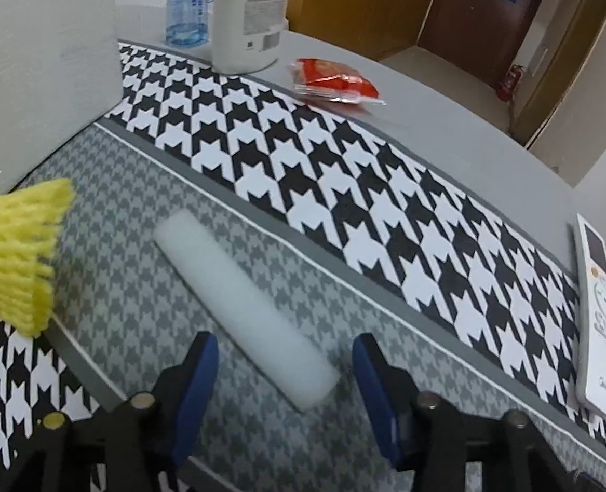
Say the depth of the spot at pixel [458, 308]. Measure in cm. About 15.5 centimetres.
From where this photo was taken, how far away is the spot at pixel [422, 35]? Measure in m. Close to 2.763 metres.
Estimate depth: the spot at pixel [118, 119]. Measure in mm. It's roughly 197 millimetres from the lens.
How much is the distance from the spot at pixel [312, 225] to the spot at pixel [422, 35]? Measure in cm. I get 372.0 centimetres.
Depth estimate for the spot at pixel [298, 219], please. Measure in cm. Depth: 16.8 centimetres.
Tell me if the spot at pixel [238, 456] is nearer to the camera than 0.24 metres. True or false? True
